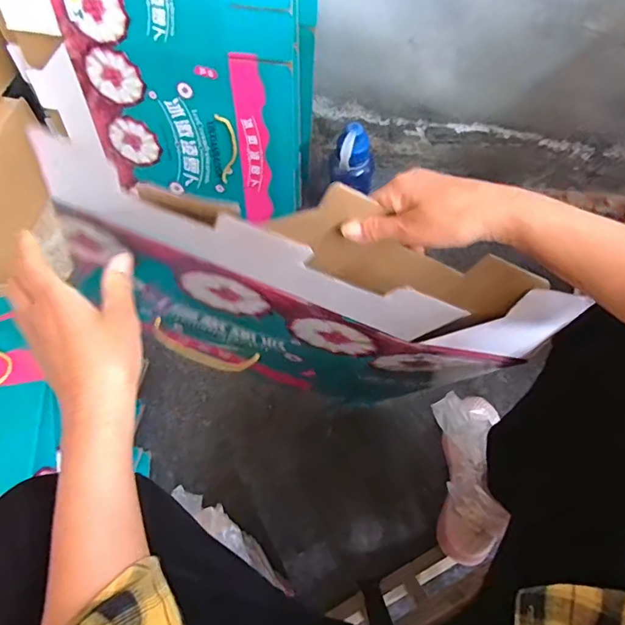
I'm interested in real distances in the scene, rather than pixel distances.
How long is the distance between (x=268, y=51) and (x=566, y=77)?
47.7 cm

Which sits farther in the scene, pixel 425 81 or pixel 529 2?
pixel 425 81

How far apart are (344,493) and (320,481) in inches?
1.58

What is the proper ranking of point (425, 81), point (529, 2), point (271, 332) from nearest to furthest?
point (271, 332) < point (529, 2) < point (425, 81)

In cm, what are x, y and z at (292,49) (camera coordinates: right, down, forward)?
(-2.9, -38.2, 70.0)

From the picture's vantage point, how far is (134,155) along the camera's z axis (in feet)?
2.960

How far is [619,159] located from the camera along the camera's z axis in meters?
0.911

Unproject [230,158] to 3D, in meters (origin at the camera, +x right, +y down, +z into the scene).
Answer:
(-0.147, -0.276, 0.866)

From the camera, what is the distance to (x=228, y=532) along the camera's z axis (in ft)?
1.921

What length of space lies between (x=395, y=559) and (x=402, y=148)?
731mm

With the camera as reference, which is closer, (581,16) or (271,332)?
(271,332)

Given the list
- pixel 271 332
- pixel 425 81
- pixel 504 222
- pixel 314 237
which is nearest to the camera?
pixel 504 222

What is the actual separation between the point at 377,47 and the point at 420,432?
63.6 centimetres

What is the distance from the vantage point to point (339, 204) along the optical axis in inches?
14.85

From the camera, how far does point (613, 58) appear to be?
73.9 centimetres

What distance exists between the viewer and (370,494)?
2.431 ft

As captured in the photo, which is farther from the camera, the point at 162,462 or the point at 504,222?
the point at 162,462

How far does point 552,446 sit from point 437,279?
24.7 cm

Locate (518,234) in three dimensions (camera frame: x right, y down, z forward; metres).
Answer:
(0.139, -0.053, 0.327)

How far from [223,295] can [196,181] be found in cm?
51.9

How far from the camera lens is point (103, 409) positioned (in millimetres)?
294

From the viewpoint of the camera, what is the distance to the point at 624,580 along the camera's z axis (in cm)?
44.8

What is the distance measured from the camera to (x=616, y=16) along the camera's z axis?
0.681m
